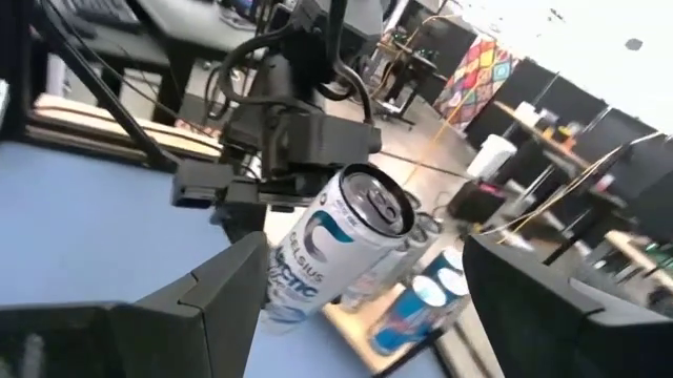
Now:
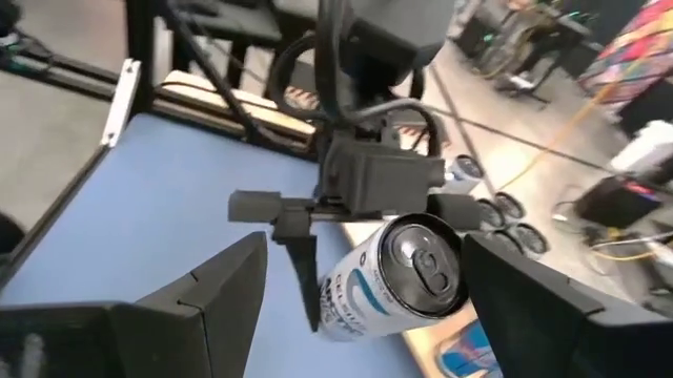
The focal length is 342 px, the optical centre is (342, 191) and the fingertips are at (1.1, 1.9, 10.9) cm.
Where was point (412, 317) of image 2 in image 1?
[374, 238]
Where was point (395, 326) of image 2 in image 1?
[354, 265]
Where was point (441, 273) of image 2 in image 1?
[389, 207]
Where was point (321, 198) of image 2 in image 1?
[268, 177]
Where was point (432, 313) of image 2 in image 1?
[388, 235]
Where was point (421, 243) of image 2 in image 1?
[370, 185]
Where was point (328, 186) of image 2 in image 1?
[277, 161]
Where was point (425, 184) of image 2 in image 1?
[366, 146]
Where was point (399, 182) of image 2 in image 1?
[346, 141]
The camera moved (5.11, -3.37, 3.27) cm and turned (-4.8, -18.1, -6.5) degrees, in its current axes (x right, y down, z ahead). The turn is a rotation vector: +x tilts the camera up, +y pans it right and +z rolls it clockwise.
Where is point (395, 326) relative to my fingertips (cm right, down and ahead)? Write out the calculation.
Same point in image 1: (354, 265)
Lens distortion: small
Corrected for the turn = (354, 265) rotated by (4.8, 18.1, 6.5) degrees = (458, 246)
Parallax in y = 246 − 326 = -80 px
Pixels from centre = 246 − 191 = 55 px
Depth = (focal length × move down − pixels from centre × move ahead) ÷ parallax = (342 × (-3.37) − 55 × 3.27) ÷ (-80) = (-1152.54 − 179.85) ÷ (-80) = -1332.39 ÷ (-80) = 16.7 cm
Right of the camera = (x − centre x) × depth ÷ focal length = (395 − 342) × 16.7 ÷ 342 = 2.6 cm
Down from the camera = (y − centre y) × depth ÷ focal length = (326 − 191) × 16.7 ÷ 342 = 6.6 cm
Offset = (right, down, depth) − fingertips = (2.6, 6.6, 16.7) − (1.1, 1.9, 10.9) = (1.5, 4.7, 5.8) cm
Between the fingers? no
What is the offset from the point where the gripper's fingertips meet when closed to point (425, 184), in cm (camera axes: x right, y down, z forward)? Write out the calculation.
Same point in image 1: (366, 146)
Lens distortion: small
Corrected for the turn = (366, 146) rotated by (4.8, 18.1, 6.5) degrees = (489, 121)
Parallax in x = 489 − 425 = 64 px
Pixels from centre = 489 − 342 = 147 px
Depth = (focal length × move right − pixels from centre × move ahead) ÷ parallax = (342 × 5.11 − 147 × 3.27) ÷ 64 = (1747.62 − 480.69) ÷ 64 = 1266.93 ÷ 64 = 19.8 cm
Right of the camera = (x − centre x) × depth ÷ focal length = (425 − 342) × 19.8 ÷ 342 = 4.8 cm
Down from the camera = (y − centre y) × depth ÷ focal length = (184 − 191) × 19.8 ÷ 342 = -0.4 cm
Offset = (right, down, depth) − fingertips = (4.8, -0.4, 19.8) − (1.1, 1.9, 10.9) = (3.7, -2.3, 8.9) cm
Between the fingers? no
